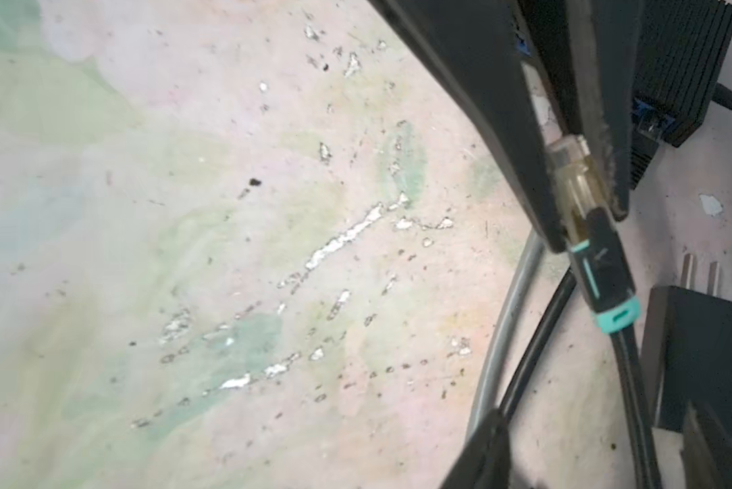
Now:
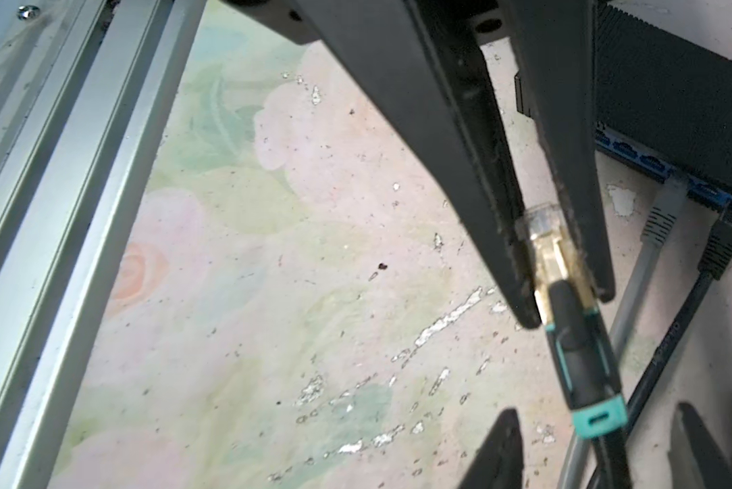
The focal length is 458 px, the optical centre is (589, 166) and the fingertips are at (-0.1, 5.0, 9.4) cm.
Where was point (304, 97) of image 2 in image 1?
out of view
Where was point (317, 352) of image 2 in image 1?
[178, 283]
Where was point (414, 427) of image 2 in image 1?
[312, 354]
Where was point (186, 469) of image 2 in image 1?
[9, 430]
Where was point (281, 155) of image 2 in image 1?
[89, 41]
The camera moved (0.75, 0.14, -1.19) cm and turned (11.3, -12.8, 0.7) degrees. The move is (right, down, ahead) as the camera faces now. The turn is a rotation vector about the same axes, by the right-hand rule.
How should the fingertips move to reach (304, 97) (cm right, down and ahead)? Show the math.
In image 1: out of view, so can't triangulate
Depth ≈ 24.4 cm
Right of the camera ≈ -15.3 cm
Down from the camera ≈ -3.5 cm
Offset = (right, down, depth) - fingertips = (-15.3, -3.5, 24.4) - (-0.1, 5.0, 9.4) = (-15.2, -8.5, 15.0) cm
Is that point where the fingertips would close? no
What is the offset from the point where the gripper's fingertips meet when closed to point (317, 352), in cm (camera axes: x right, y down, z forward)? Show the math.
In image 1: (178, 283)
Lens distortion: small, but non-square pixels can throw off triangulation
Depth ≈ 19.1 cm
Right of the camera ≈ -11.4 cm
Down from the camera ≈ 7.2 cm
Offset = (right, down, depth) - fingertips = (-11.4, 7.2, 19.1) - (-0.1, 5.0, 9.4) = (-11.3, 2.2, 9.7) cm
Is that point where the fingertips would close? no
